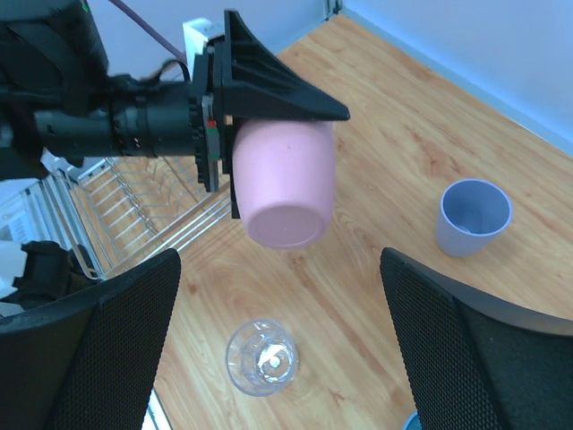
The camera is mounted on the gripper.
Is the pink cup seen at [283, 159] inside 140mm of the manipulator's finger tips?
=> yep
